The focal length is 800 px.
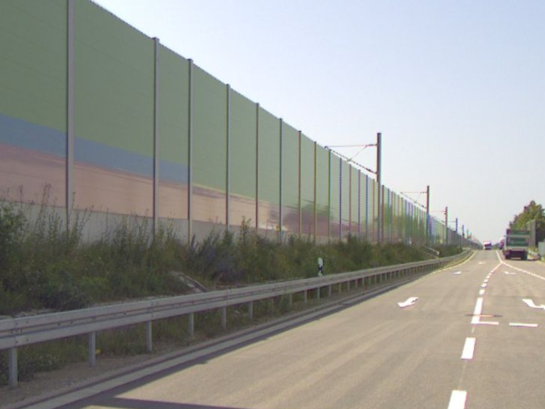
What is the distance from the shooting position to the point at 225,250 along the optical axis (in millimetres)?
22307

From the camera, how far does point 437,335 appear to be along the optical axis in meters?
14.9

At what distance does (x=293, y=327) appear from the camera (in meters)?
16.4

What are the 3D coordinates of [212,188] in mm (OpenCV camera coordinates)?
(-1917, -485, 25639)

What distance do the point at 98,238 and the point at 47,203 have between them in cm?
232

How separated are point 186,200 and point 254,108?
26.4ft

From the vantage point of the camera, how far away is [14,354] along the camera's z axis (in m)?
8.54

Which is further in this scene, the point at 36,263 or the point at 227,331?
the point at 227,331

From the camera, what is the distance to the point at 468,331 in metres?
15.4

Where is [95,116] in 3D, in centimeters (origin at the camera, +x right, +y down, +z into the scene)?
(-392, -190, 1763)

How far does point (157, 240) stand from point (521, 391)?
37.8 ft

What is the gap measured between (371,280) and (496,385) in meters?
29.5

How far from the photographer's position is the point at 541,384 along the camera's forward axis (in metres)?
9.42

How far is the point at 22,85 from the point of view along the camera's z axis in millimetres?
14648

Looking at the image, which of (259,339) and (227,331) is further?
(227,331)

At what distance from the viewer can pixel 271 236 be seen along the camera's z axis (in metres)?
32.7

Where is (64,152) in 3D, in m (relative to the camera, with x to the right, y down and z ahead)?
(-4.28, -1.06, 16.20)

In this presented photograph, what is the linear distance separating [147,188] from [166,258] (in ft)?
6.58

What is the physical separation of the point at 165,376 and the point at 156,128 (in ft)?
40.0

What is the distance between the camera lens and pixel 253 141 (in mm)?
30343

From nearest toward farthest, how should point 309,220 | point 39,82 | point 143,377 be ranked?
point 143,377 < point 39,82 < point 309,220

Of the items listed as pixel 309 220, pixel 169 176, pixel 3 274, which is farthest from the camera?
pixel 309 220

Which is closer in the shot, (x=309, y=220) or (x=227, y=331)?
(x=227, y=331)
